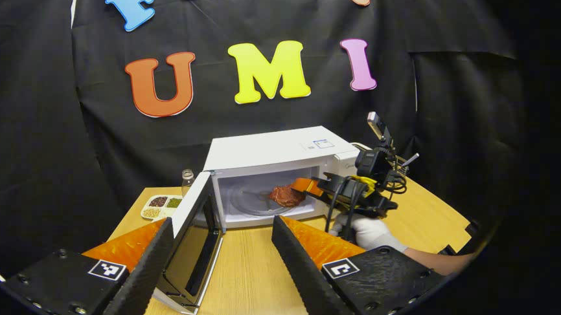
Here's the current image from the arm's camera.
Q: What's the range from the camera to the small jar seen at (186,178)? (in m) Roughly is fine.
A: 0.49 m
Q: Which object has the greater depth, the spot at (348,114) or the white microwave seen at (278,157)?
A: The spot at (348,114)
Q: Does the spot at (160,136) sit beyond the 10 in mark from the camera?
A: Yes
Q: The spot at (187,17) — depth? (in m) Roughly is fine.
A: 0.61 m
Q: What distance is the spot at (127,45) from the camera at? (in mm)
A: 553 mm
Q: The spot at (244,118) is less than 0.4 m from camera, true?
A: No
